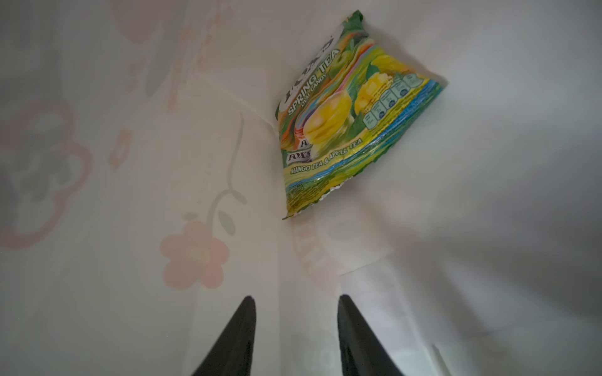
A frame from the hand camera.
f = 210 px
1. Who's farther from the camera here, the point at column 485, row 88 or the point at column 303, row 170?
the point at column 303, row 170
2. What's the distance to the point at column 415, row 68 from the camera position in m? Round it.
0.15 meters
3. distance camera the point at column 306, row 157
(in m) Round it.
0.19 meters
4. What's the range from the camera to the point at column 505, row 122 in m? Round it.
0.10 meters
